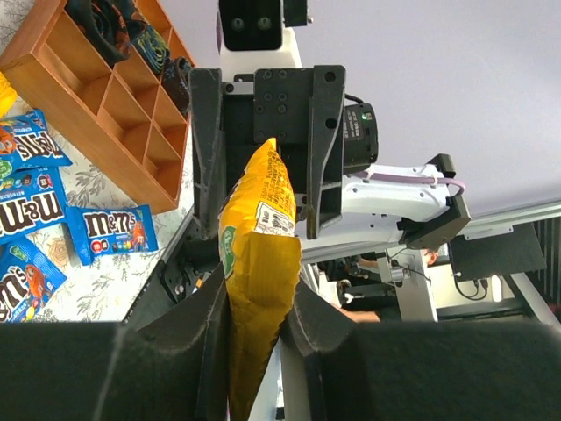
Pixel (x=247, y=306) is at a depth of four inches.
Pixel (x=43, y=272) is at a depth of thirteen inches.
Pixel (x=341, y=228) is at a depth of twenty-two inches.
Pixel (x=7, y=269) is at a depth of eleven inches.
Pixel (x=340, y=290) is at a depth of sixty-three inches.
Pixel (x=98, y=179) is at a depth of eighteen inches.
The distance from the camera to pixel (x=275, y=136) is ten inches.
